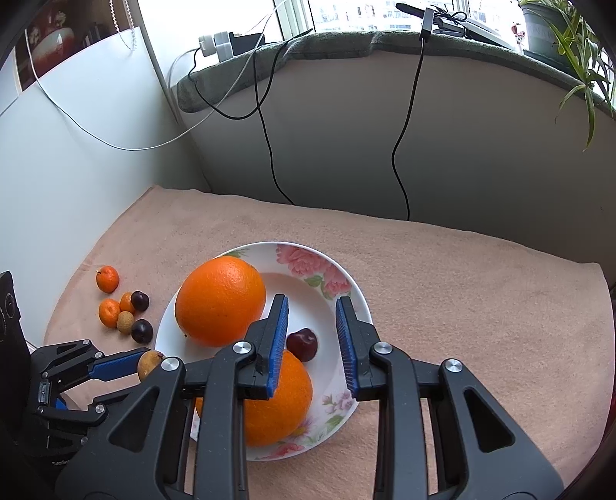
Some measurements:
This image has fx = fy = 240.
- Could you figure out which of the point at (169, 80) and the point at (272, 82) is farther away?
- The point at (169, 80)
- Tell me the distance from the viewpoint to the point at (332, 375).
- 13.9 cm
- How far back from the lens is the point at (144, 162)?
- 40.9 cm
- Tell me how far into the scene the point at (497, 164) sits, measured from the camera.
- 23.9 cm
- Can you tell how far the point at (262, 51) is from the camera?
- 26.9 cm
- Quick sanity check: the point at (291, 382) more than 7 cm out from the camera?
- Yes
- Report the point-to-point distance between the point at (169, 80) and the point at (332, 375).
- 60.7 cm
